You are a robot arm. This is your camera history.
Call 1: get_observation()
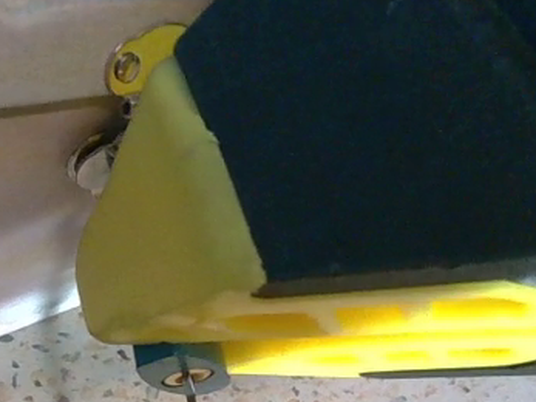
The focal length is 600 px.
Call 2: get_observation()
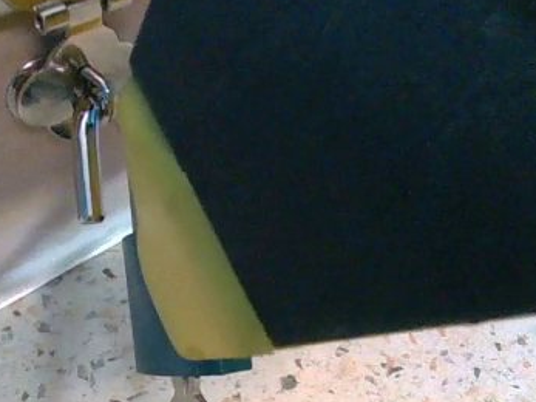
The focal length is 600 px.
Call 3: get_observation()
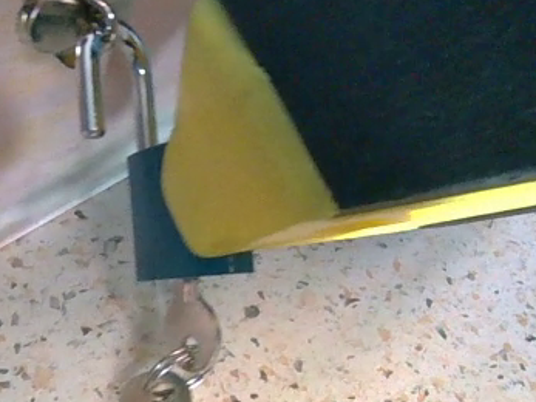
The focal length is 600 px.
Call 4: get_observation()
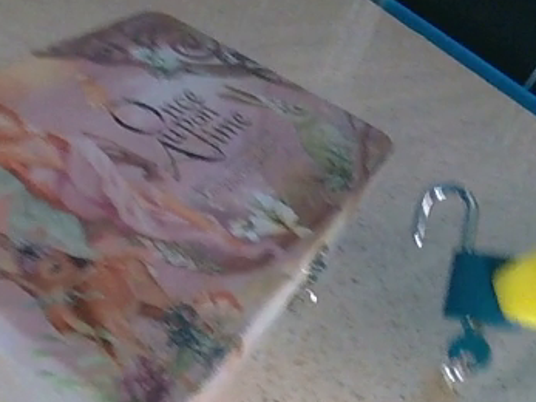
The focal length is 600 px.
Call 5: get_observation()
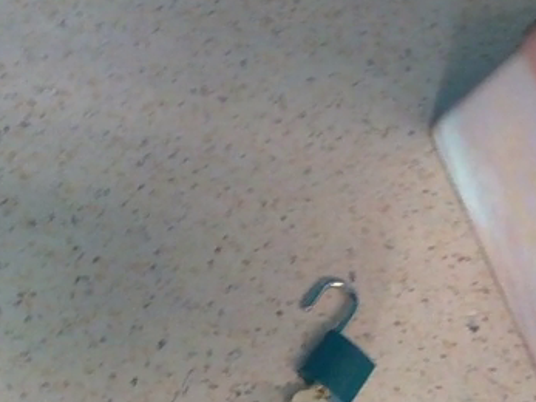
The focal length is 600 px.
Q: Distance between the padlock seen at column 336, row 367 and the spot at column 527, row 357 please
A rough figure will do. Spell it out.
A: one hundred six millimetres
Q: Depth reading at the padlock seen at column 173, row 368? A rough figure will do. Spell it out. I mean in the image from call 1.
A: ninety millimetres
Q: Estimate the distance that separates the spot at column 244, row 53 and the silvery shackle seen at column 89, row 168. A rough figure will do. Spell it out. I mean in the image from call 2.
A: forty-seven millimetres
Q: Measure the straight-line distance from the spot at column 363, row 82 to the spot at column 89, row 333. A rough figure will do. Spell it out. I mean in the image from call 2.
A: ninety-nine millimetres
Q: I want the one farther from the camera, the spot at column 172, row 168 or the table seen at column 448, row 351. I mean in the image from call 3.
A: the table seen at column 448, row 351
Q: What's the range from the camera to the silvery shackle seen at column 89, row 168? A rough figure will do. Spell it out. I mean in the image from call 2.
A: ninety-three millimetres
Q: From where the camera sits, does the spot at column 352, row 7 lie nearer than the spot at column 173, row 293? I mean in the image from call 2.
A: yes
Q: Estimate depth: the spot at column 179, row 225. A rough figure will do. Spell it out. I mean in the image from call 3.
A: one hundred one millimetres
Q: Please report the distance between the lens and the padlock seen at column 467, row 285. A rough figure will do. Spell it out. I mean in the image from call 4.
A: two hundred eleven millimetres
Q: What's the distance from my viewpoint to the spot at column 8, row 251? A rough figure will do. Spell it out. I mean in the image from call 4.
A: two hundred three millimetres
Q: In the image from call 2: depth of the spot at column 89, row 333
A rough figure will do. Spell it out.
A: one hundred twenty-seven millimetres
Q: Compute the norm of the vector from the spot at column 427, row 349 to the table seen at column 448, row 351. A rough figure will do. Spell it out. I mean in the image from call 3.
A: five millimetres
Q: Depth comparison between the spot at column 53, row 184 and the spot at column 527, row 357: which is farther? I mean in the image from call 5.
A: the spot at column 527, row 357
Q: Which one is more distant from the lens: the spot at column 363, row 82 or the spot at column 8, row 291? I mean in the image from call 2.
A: the spot at column 8, row 291
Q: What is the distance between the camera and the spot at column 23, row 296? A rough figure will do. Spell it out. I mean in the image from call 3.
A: one hundred twenty-six millimetres
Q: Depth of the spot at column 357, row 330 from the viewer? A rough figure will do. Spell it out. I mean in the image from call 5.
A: two hundred seventy-two millimetres
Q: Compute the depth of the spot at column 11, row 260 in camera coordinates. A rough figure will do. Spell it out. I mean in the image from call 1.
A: one hundred fourteen millimetres
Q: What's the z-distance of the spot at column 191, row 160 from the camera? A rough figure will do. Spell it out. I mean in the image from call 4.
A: two hundred eighty-three millimetres
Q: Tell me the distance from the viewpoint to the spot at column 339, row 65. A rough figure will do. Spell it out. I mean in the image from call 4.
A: six hundred twenty-six millimetres
